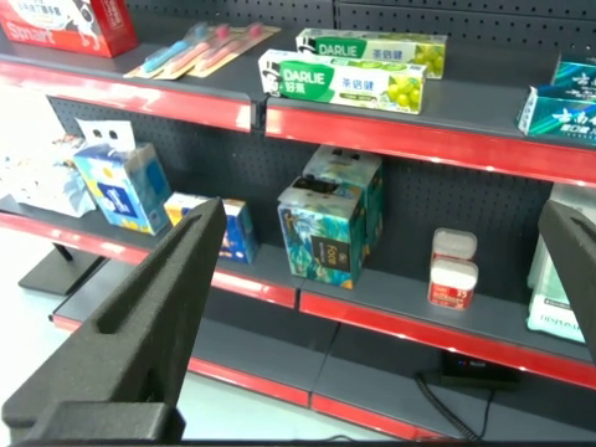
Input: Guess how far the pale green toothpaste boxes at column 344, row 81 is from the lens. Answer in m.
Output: 0.502m.
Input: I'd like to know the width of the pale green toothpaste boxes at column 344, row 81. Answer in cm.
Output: 5.7cm.
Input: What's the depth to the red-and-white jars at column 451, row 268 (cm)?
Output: 73.0cm.
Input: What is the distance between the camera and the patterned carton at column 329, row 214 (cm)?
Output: 67.2cm.
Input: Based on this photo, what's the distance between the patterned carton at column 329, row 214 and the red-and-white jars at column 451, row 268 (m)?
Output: 0.244m.
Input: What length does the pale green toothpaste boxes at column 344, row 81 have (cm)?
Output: 21.6cm.
